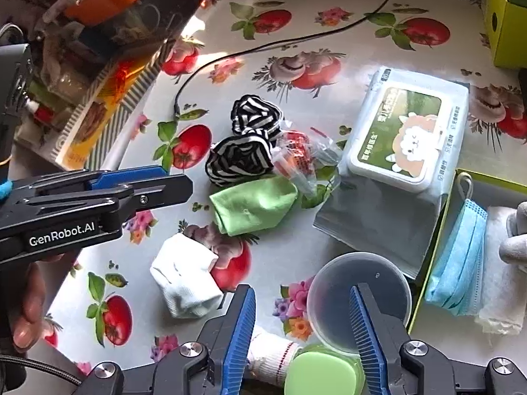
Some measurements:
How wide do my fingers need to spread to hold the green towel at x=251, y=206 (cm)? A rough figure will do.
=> ~5 centimetres
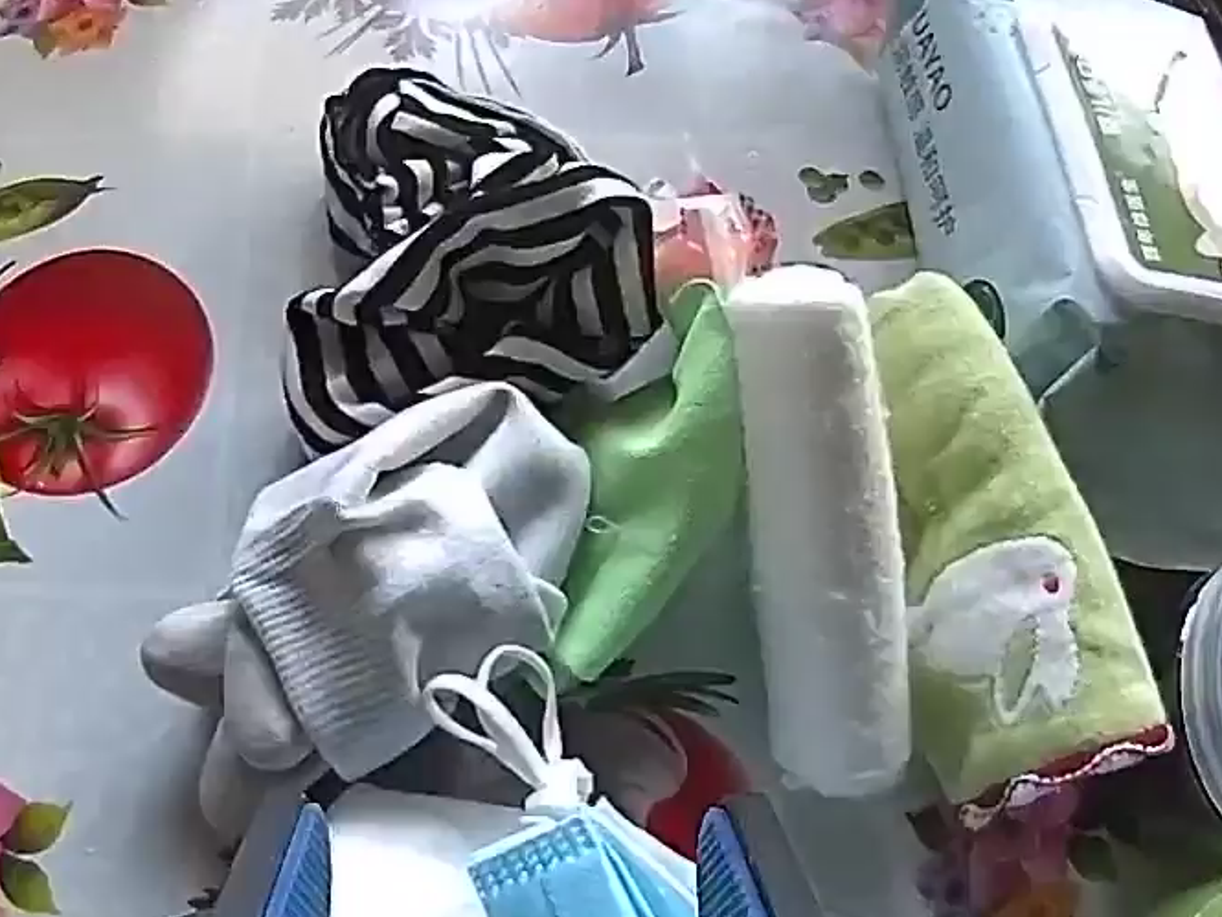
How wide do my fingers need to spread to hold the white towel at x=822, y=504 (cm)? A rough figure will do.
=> ~3 centimetres
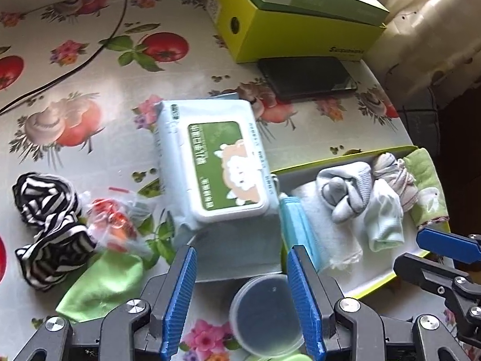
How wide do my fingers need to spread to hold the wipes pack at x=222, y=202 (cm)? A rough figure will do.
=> ~9 centimetres
